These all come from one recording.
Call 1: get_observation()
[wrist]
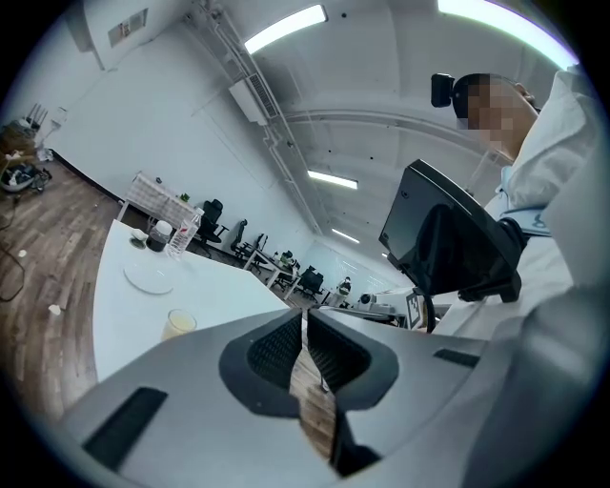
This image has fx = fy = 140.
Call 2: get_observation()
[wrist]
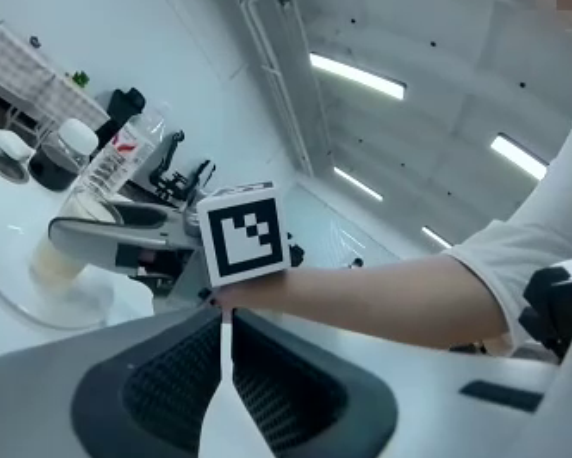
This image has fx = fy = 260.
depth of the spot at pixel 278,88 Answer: Around 12.6 feet
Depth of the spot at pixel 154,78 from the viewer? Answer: Around 8.2 feet
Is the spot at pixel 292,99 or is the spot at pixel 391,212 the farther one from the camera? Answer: The spot at pixel 391,212
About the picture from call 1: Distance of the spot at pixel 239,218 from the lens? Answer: Around 11.4 feet
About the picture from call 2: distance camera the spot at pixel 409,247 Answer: Around 18.3 feet
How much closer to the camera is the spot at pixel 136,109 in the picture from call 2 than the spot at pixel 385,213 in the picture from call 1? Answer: 5.1 feet
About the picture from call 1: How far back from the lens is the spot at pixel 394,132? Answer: Around 5.9 feet
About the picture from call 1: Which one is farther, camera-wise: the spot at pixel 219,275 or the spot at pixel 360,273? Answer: The spot at pixel 360,273
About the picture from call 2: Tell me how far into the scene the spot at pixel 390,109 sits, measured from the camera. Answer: Around 12.5 feet
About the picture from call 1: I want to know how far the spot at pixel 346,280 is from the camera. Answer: Around 13.9 feet
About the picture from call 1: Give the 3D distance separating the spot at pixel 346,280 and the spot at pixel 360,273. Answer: Around 4.5 feet
